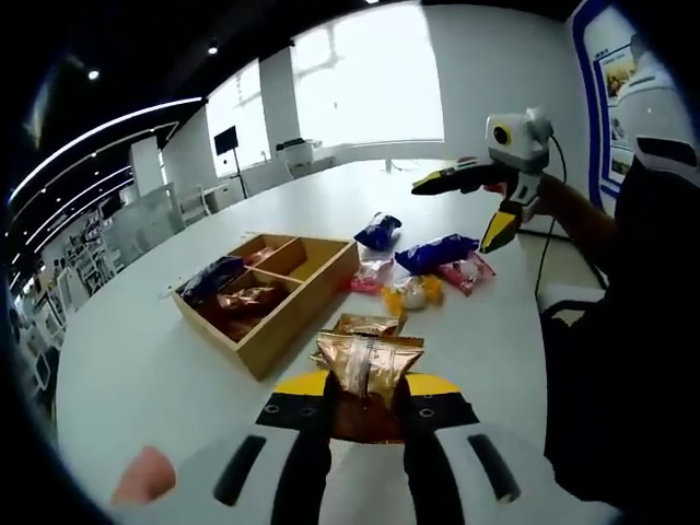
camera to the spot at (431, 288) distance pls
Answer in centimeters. 24.5 centimeters
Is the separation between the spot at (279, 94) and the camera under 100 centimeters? no
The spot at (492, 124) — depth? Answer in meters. 0.192 meters
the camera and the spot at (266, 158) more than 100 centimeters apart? yes
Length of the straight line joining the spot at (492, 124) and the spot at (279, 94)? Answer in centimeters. 320.8 centimeters
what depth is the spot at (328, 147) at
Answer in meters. 2.447 meters
